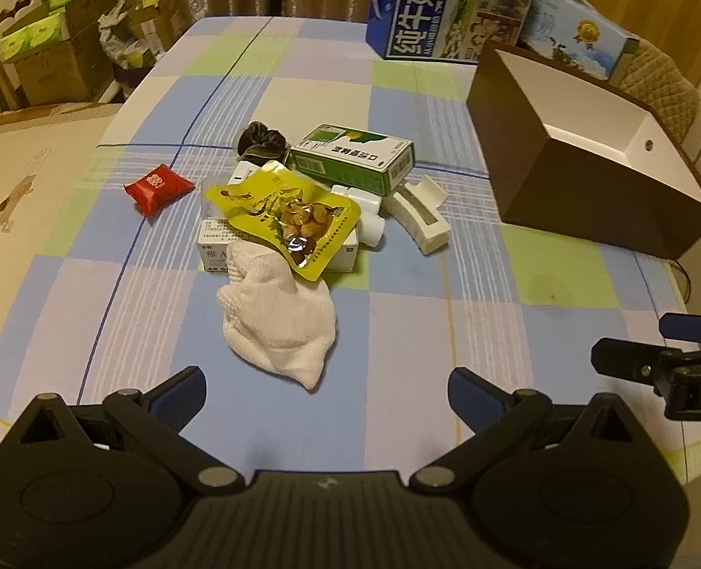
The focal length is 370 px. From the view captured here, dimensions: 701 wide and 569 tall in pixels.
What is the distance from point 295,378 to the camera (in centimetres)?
25.2

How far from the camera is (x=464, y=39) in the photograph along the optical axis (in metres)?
0.537

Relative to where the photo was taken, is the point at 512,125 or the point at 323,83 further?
the point at 323,83

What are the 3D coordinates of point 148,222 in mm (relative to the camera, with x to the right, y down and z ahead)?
(-194, -61, 321)

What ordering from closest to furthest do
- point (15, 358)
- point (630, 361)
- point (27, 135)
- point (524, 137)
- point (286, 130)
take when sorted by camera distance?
point (630, 361)
point (15, 358)
point (524, 137)
point (286, 130)
point (27, 135)

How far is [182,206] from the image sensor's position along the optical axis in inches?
13.21

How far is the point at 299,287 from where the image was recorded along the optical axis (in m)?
0.270

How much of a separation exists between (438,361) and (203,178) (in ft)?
0.952

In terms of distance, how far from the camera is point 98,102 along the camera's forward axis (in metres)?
0.884

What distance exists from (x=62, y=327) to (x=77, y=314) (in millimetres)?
20

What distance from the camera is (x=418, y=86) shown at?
511 millimetres

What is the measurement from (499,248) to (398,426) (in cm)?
21.0

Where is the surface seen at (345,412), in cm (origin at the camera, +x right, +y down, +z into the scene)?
(-0.3, 9.1, 25.6)

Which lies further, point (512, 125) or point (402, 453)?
point (512, 125)

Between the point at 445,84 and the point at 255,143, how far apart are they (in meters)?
0.350

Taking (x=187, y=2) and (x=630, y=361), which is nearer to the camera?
(x=630, y=361)

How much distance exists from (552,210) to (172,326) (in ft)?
1.265

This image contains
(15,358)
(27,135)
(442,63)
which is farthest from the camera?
(27,135)

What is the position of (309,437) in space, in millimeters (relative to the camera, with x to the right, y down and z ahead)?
(-28, 106, 243)

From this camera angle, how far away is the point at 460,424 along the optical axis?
0.260 meters

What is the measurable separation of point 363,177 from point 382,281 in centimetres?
9.6

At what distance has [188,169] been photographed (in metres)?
0.364

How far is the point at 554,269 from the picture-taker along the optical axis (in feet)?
1.172
